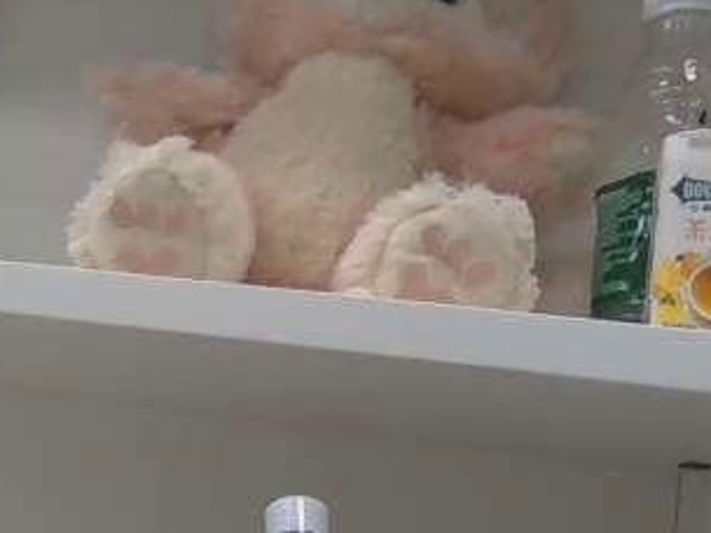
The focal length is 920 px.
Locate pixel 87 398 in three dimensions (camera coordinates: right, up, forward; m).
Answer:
(-0.159, -0.079, 0.528)

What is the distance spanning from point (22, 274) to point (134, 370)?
9.8 centimetres

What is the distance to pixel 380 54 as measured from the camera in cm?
45.6

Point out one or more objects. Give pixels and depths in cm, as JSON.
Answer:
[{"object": "pink bear", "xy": [337, 106], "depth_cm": 43.8}]

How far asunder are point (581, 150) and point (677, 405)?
0.169 meters

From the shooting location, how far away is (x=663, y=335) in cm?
27.1

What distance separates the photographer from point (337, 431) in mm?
505

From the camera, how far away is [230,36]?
1.669ft

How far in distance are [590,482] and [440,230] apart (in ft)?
0.739

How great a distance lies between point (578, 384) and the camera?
27.9 centimetres

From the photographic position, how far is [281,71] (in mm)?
475

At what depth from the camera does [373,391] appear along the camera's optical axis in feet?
1.150

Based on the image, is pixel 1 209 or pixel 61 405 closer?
pixel 61 405

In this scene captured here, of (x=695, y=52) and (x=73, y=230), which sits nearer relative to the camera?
(x=73, y=230)

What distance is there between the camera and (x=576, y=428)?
377 mm

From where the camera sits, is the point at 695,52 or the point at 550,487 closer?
the point at 695,52

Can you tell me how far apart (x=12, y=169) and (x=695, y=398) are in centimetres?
45.3

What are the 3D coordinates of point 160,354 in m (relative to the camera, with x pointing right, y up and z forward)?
(-0.072, -0.033, 0.333)
